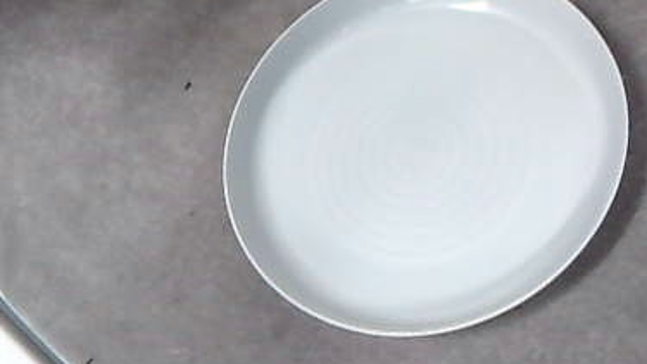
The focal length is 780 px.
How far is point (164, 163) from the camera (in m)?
0.41
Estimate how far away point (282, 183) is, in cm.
38.2
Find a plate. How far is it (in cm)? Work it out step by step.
Pixel: (425, 156)
Opposite edges: (282, 293), (569, 5)
Span in pixels = √((569 - 282)² + (293 - 5)²) = 407 px
Real span ≈ 18.3 cm
Distance = focal length × real span / span in pixels = 780 × 18.3 / 407 = 35.1 cm
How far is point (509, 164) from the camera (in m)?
0.35
